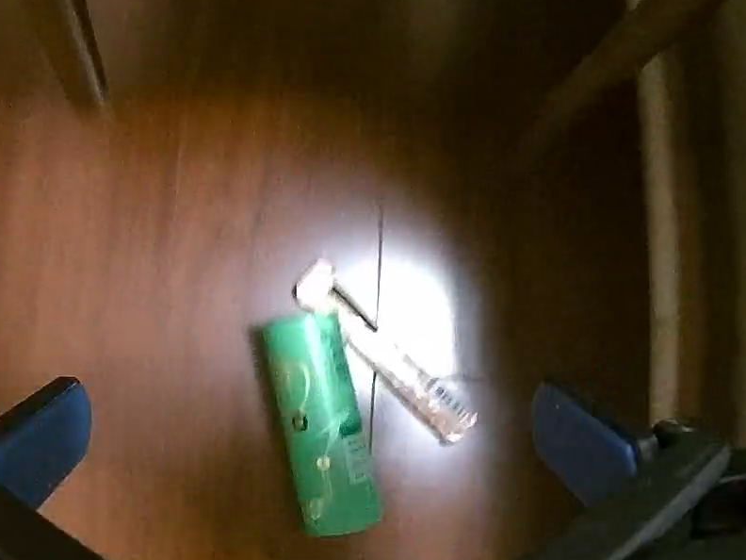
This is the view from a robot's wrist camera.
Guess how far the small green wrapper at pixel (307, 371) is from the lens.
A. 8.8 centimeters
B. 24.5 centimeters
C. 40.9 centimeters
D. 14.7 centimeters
C.
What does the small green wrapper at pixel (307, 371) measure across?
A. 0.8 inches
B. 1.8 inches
B.
